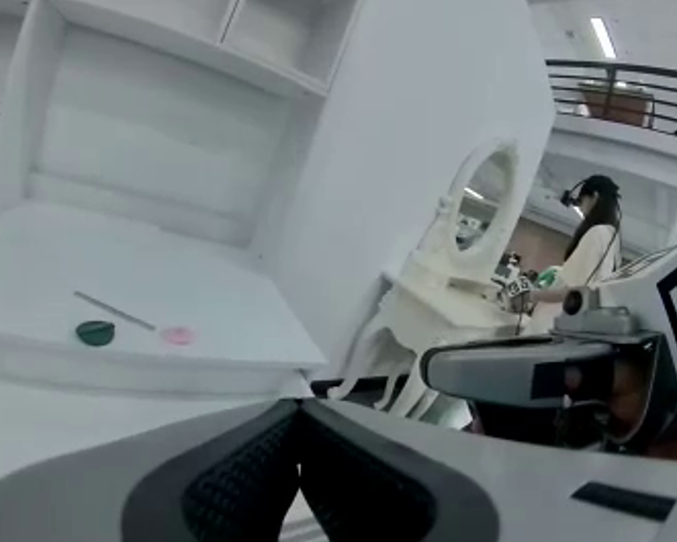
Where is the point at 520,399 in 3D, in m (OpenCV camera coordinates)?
(0.099, 0.070, 0.154)

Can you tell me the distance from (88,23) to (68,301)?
2.285ft

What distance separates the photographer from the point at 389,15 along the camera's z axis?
35.82 inches

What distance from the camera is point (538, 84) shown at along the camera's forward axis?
60.58 inches

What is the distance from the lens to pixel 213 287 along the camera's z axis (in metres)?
0.650

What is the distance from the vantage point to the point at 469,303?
1474 mm

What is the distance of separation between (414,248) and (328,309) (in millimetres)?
517

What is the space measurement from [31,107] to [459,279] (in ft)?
5.948

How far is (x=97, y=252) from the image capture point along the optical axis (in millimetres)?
542

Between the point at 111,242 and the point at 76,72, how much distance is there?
49.1cm

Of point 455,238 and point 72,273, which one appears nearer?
point 72,273

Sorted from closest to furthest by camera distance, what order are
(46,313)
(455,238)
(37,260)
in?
1. (46,313)
2. (37,260)
3. (455,238)

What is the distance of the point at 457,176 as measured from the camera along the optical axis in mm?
1450

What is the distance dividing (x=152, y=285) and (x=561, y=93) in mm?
5274

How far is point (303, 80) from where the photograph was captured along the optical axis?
2.173 feet

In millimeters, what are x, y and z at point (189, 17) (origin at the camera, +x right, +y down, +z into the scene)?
(-390, -698, 625)

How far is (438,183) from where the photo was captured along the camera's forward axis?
140.4cm

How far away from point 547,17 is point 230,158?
4.711 m

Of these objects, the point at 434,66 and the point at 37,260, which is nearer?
the point at 37,260

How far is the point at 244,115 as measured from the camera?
2.742ft

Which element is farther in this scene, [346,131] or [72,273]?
[346,131]

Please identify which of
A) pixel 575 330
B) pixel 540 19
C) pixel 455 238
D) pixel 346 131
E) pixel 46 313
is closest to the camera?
pixel 575 330

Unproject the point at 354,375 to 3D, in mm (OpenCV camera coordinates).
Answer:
(92, 548, 1602)
